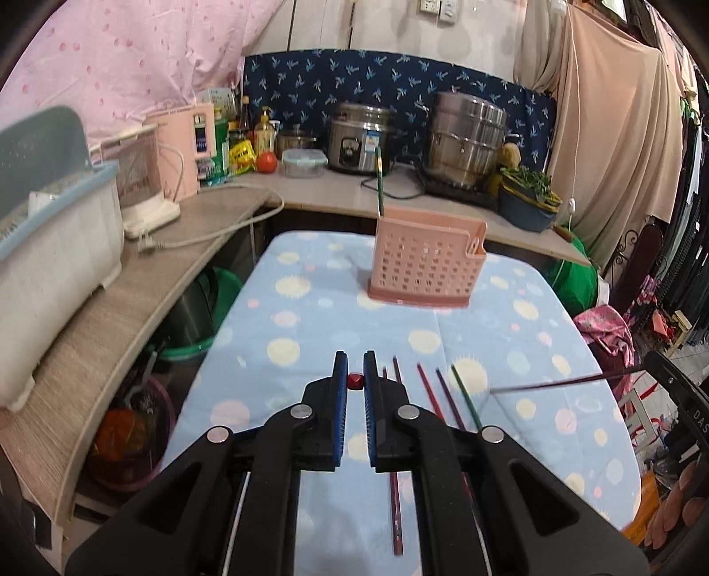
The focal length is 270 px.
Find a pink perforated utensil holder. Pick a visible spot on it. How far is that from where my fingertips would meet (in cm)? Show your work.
Where the fingertips would meet: at (354, 358), depth ≈ 13.1 cm
Pink perforated utensil holder: at (429, 257), depth ≈ 40.3 cm
Forward = object depth - fingertip depth = 40.3 - 13.1 = 27.2 cm
Right of the fingertips ≈ 11.3 cm
Down from the fingertips ≈ -8.1 cm
Straight-line distance = sqrt(forward^2 + right^2 + down^2) = sqrt(27.2^2 + 11.3^2 + (-8.1)^2) = 30.5 cm
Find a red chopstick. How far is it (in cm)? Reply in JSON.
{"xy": [392, 491], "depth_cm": 22.1}
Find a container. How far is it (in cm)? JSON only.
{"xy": [299, 162], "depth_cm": 79.2}
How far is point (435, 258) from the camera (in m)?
0.404
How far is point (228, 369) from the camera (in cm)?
31.8
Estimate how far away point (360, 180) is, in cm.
87.7
